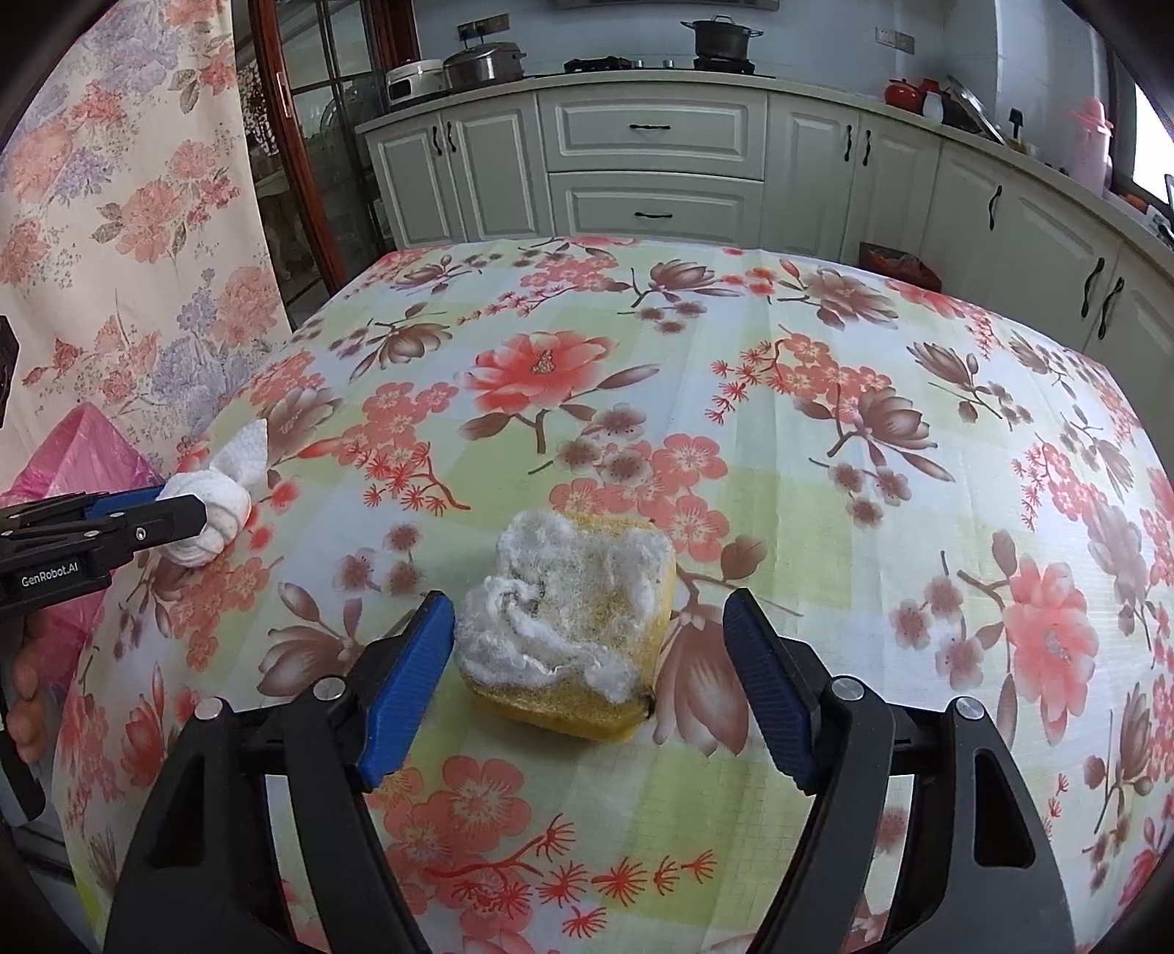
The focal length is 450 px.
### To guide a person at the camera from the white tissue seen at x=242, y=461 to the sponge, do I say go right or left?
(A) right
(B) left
A

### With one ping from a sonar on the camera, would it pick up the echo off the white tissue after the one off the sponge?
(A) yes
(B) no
A

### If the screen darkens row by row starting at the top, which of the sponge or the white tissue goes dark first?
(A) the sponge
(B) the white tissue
B

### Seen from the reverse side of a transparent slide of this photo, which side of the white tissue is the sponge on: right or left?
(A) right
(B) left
B

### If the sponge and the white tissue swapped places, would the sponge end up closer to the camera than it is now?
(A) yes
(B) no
B

